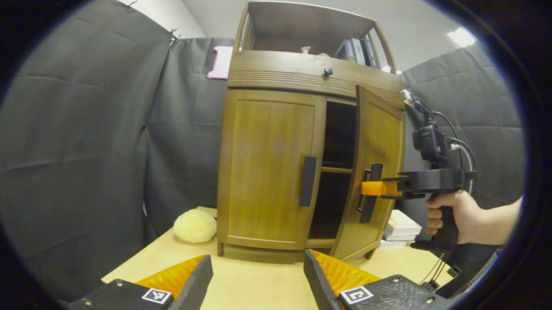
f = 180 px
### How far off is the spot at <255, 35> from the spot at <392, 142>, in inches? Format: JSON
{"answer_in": 35.5}

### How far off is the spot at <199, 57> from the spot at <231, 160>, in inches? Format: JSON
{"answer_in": 40.1}

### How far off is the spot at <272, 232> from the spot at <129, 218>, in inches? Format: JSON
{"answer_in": 32.1}

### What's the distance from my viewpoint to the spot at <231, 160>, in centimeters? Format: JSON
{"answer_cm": 50.4}

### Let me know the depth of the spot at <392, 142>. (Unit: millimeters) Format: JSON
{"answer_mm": 471}

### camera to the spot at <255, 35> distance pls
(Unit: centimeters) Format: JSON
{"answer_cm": 78.5}

